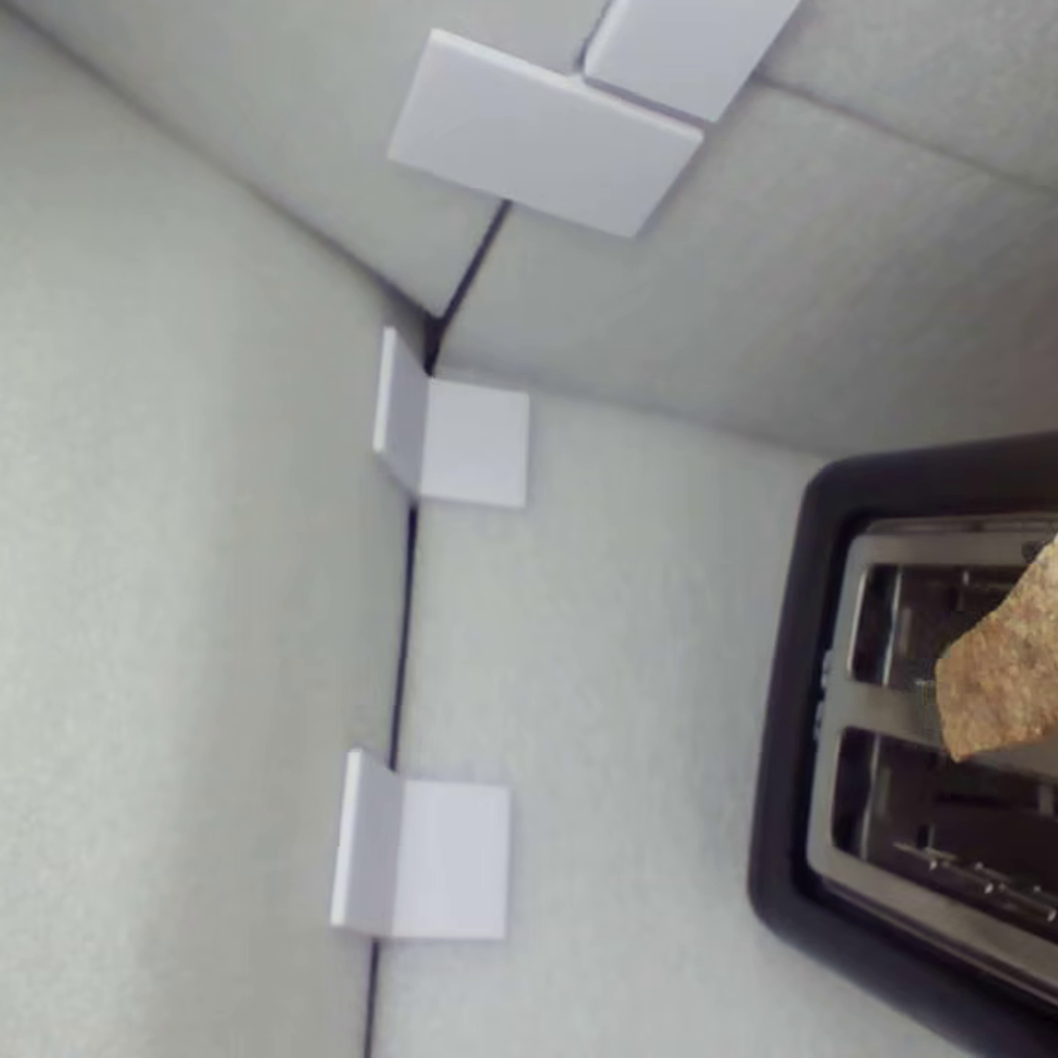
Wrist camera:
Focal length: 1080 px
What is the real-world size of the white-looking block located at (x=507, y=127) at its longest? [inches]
I'd put the white-looking block located at (x=507, y=127) at 4.7 inches.
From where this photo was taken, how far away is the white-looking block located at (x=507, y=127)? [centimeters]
About 45.5 centimeters.
